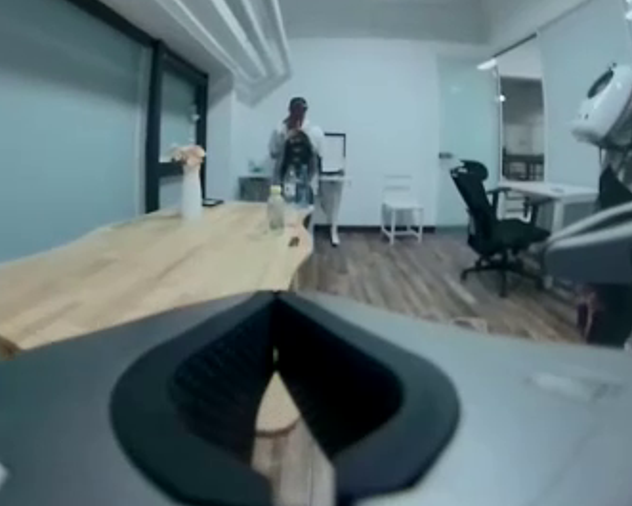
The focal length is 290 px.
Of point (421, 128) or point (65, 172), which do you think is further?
point (421, 128)

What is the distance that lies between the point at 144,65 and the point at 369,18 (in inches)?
123.64

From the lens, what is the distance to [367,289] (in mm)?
2393

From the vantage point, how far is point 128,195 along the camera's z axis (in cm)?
156.3

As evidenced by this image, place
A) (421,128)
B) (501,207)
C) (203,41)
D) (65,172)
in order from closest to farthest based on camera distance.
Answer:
(65,172) < (203,41) < (501,207) < (421,128)

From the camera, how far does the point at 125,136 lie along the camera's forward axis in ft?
4.589

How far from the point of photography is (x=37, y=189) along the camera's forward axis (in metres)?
0.875

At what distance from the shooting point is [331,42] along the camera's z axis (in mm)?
3112

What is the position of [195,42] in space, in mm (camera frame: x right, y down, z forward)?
(-810, -1397, 1490)

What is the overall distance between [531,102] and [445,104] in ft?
3.781

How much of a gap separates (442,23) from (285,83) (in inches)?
93.39

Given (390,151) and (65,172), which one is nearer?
(65,172)

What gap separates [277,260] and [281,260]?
11mm

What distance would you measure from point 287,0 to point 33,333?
435.3 centimetres

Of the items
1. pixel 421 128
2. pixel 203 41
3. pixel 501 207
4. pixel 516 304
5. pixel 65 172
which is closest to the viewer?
pixel 65 172

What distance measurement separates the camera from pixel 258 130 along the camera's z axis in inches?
137.18

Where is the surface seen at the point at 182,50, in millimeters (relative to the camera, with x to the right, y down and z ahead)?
(-978, -1449, 1610)

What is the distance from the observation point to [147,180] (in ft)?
5.530

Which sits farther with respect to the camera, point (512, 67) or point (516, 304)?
point (512, 67)

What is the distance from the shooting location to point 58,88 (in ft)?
2.699

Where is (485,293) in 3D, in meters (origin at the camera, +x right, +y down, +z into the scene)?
(1.337, 0.374, 2.280)

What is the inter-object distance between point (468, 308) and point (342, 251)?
57.67 inches

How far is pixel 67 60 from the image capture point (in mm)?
814
